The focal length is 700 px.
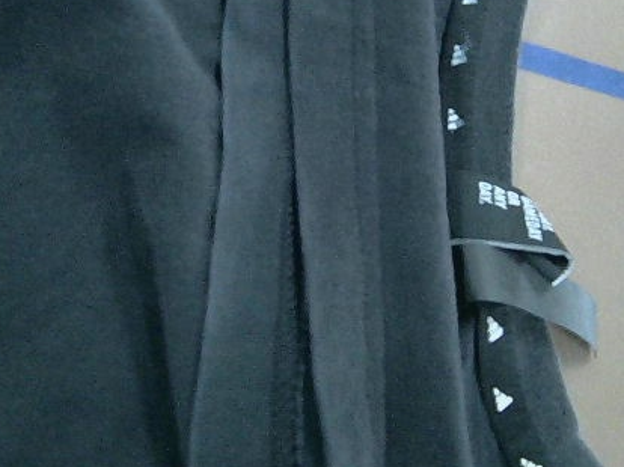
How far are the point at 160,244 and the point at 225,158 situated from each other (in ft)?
0.080

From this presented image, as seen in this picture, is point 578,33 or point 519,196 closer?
point 519,196

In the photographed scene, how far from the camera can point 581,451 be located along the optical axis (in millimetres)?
187

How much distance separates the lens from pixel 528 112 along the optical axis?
8.14 inches

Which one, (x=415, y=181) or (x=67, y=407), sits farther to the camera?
(x=415, y=181)

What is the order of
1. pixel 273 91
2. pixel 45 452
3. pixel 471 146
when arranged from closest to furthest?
pixel 45 452
pixel 273 91
pixel 471 146

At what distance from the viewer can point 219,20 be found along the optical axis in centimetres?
17.1

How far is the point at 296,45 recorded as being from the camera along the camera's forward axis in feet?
0.562

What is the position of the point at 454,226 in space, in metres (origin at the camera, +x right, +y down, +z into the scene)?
(0.037, -0.002, 0.182)

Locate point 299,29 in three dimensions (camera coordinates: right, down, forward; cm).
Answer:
(-0.3, -5.1, 17.2)

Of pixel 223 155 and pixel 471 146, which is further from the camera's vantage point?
pixel 471 146

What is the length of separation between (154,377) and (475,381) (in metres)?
0.083

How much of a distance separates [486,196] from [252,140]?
0.214 feet

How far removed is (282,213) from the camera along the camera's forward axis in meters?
0.162

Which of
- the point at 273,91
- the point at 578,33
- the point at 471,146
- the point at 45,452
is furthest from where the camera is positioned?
the point at 578,33

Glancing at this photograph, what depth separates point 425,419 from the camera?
164mm

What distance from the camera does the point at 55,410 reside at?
14.3 centimetres

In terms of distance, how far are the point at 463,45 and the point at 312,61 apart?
0.051 meters

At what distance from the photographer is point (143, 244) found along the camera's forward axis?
0.506 feet

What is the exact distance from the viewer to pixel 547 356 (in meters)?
0.189

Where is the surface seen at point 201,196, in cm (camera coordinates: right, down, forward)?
(-2.5, -0.8, 15.8)

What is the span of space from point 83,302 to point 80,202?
0.069 ft

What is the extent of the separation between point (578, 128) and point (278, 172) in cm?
10.5
